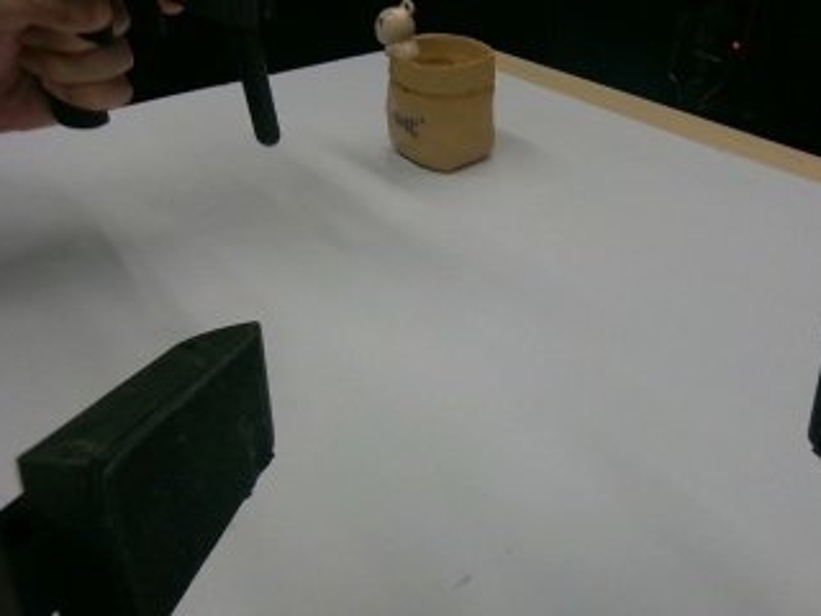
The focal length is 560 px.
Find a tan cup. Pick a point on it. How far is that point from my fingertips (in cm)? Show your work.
Where the fingertips would meet: pixel (535, 339), depth ≈ 11.2 cm
Tan cup: pixel (442, 83), depth ≈ 36.9 cm
Ahead = object depth − fingertip depth = 36.9 − 11.2 = 25.7 cm
Right of the fingertips ≈ -4.1 cm
Down from the fingertips ≈ -15.5 cm
Straight-line distance = √(ahead² + right² + down²) = √(25.7² + (-4.1)² + (-15.5)²) = 30.3 cm
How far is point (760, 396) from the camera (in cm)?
24.8
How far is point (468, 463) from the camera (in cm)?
22.0
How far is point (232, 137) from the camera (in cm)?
45.8
